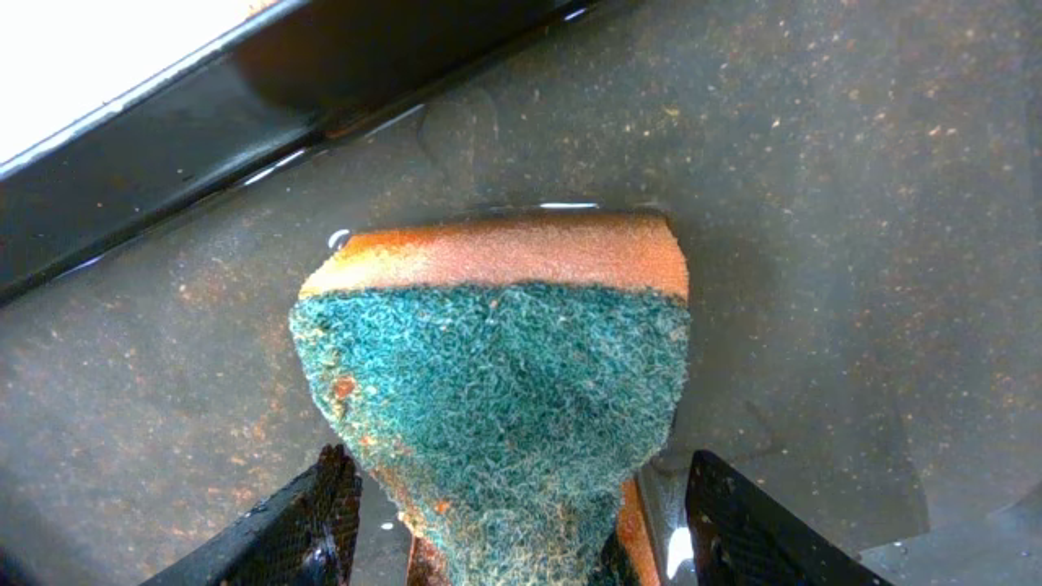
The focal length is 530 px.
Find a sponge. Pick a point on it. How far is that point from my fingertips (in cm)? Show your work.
Where the fingertips would meet: pixel (516, 481), depth ~ 9.5 cm
Sponge: pixel (490, 332), depth ~ 6.9 cm
Ahead = object depth - fingertip depth = 6.9 - 9.5 = -2.6 cm
Right of the fingertips ~ -0.3 cm
Down from the fingertips ~ -2.9 cm
Total distance = sqrt(ahead**2 + right**2 + down**2) = sqrt((-2.6)**2 + (-0.3)**2 + (-2.9)**2) = 3.9 cm
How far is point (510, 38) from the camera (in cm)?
8.4
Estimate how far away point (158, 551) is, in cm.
12.8
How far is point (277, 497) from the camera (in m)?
0.075
